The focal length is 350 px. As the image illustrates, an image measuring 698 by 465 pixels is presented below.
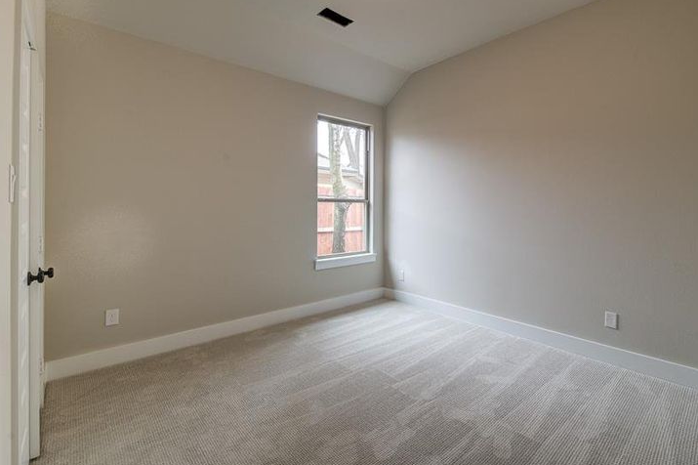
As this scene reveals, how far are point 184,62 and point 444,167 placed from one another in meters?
2.58

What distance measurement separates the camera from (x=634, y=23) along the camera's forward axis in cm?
223

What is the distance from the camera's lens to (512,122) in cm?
299

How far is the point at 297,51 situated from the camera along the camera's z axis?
322cm

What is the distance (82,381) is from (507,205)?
3480 millimetres

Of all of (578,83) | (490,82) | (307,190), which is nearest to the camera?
(578,83)

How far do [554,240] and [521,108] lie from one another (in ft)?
3.92

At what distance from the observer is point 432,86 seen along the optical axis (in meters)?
3.69

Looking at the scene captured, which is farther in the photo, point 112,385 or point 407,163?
point 407,163

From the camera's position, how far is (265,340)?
3.21m

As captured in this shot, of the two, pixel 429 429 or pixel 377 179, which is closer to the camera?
pixel 429 429

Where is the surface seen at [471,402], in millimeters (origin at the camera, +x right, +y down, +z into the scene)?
(756, 1029, 2137)

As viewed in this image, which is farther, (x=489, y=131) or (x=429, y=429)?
(x=489, y=131)

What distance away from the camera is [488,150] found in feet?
10.5

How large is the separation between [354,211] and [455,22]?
7.44 feet

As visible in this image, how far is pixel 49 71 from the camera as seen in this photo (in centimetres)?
247

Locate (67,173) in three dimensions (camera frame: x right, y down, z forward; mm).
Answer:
(-1903, -420, 2587)

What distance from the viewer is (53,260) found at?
260cm

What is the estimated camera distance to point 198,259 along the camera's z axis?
3.17 metres

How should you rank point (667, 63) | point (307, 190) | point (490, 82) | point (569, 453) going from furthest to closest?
point (307, 190)
point (490, 82)
point (667, 63)
point (569, 453)

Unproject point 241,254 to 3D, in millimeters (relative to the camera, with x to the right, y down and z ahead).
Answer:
(-969, 188, 3384)

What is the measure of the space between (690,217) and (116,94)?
412cm

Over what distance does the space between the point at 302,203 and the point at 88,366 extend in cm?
208
